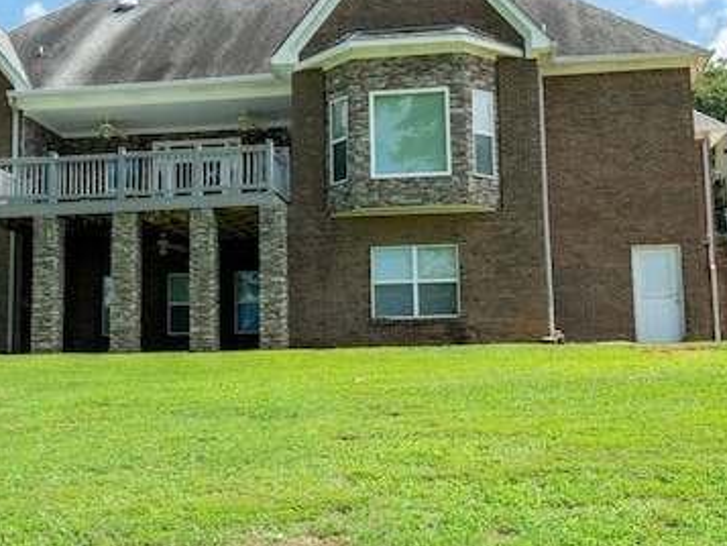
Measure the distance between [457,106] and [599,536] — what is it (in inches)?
557

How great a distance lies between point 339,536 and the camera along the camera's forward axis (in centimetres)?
610

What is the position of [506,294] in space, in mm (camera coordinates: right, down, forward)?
(2805, 417, 19541)

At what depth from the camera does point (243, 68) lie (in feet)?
70.7

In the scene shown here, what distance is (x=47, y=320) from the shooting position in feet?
64.6

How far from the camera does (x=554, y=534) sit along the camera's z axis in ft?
19.7

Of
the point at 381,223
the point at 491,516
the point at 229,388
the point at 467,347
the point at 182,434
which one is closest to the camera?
the point at 491,516

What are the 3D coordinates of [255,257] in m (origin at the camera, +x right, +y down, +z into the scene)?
(-2.65, -0.38, 23.77)

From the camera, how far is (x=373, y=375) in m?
12.6

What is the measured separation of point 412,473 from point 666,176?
1496cm

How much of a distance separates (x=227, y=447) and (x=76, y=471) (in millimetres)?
1309

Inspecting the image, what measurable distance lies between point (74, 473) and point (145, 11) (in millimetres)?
19505

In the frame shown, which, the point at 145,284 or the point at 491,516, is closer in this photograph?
the point at 491,516

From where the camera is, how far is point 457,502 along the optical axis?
21.8 feet

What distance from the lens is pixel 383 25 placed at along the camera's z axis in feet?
66.3

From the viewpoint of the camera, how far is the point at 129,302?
63.9 ft

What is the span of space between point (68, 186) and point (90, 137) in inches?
146

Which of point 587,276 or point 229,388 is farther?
point 587,276

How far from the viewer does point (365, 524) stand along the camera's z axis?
6.26 metres

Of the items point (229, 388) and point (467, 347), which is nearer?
point (229, 388)

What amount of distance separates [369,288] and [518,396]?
30.9ft

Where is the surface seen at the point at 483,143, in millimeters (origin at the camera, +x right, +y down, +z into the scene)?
(2397, -2597, 19703)

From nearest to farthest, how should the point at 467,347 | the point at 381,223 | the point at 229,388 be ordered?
1. the point at 229,388
2. the point at 467,347
3. the point at 381,223
